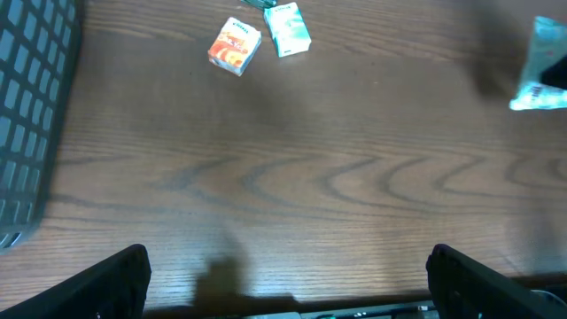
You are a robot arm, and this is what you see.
* **width across the packet @ (233, 49):** 5.6 cm.
